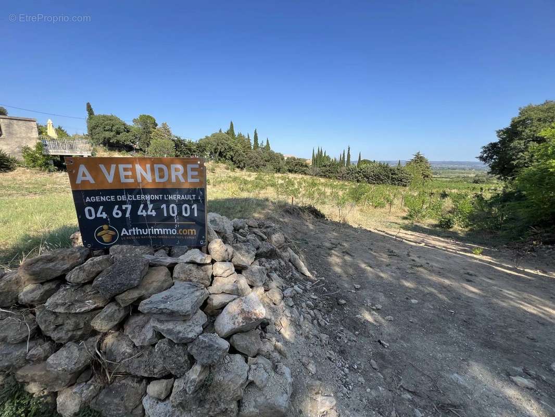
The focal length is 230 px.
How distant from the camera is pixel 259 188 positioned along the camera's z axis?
45.7 ft

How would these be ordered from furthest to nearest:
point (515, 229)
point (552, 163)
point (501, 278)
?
point (515, 229), point (552, 163), point (501, 278)

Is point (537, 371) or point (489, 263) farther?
point (489, 263)

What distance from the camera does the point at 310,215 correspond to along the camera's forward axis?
959cm

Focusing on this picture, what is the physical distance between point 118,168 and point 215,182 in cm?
1347

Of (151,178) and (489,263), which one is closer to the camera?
(151,178)

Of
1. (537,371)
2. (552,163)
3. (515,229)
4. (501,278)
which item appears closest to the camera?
(537,371)

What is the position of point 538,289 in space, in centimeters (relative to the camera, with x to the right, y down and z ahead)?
(545, 169, 481)

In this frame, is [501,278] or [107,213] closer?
[107,213]

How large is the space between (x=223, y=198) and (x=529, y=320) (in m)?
8.70

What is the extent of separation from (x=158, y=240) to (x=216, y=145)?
36.9 metres

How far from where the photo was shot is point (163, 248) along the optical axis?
2.78 meters

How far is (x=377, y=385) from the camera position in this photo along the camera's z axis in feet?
7.89

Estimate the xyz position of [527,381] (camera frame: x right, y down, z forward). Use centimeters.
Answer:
(266, 184, 245)

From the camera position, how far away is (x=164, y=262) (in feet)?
8.02

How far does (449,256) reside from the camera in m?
6.82

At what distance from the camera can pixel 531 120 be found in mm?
17516

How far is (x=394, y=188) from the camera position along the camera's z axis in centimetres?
2397

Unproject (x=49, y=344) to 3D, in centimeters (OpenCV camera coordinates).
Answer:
(-210, 125, 212)

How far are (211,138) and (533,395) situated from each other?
131 feet

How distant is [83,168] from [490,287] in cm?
712

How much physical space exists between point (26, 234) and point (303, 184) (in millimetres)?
19123

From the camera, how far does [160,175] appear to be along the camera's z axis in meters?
2.48
